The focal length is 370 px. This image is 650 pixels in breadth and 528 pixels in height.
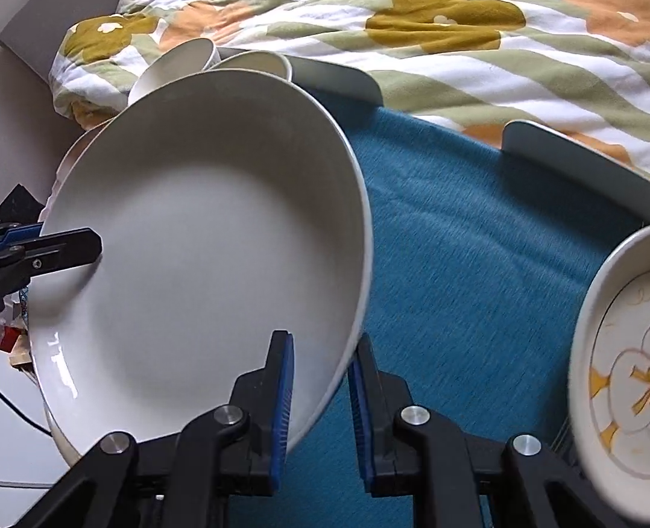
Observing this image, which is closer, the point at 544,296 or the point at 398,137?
the point at 544,296

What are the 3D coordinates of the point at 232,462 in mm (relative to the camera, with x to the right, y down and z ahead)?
(-19, 41, 67)

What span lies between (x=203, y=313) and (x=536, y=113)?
49.8 cm

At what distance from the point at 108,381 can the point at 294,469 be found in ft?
0.404

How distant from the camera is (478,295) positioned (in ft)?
0.689

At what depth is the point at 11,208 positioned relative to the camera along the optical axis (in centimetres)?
81.4

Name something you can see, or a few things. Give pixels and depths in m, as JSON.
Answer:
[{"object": "teal mat", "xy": [485, 260], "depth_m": 0.216}]

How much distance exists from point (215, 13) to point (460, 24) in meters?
0.657

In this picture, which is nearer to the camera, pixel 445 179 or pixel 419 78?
pixel 445 179

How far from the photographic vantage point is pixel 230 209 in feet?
0.507

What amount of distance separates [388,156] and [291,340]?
7.58 inches

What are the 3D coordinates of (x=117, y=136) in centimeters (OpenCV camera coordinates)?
(-10.8, -6.6, 16.4)

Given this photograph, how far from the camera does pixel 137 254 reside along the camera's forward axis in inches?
6.44

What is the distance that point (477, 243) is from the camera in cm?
22.1

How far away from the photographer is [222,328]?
0.462ft

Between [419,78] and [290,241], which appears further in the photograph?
[419,78]

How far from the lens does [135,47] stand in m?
0.747

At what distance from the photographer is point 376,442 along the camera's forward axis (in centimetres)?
7.3
